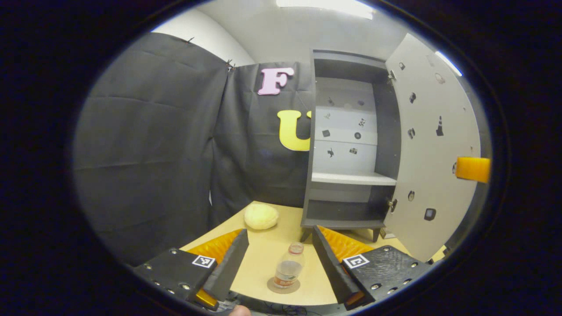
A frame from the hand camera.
> Tell me whether the table seen at column 263, row 254 is closer to the camera than the dark cabinet seen at column 347, row 144. (Y/N)
Y
> Report the depth value at the spot at pixel column 222, row 138. Use mm. Just the number.
998
> What is the true 3D distance from the table seen at column 263, row 254 to the dark cabinet seen at column 347, row 144, in mm? Just the number.
737
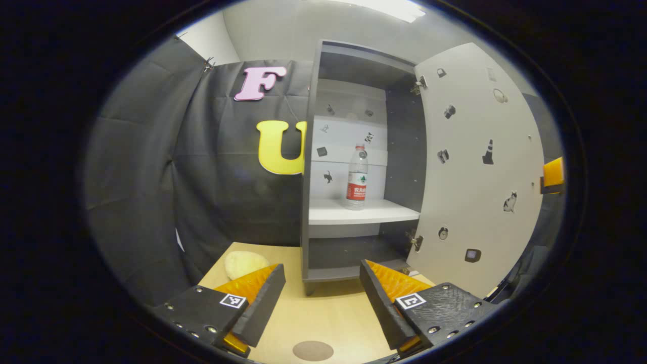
> Tell me whether the spot at pixel column 379, row 201 is closer to the camera than the shelf seen at column 354, row 212. (Y/N)
N
> Report the depth value at the spot at pixel column 218, row 157. Use mm. Just the number.
701
> What is the true 3D distance from the shelf seen at column 354, row 212 to the spot at pixel column 217, row 114, in mm? Just the number.
902
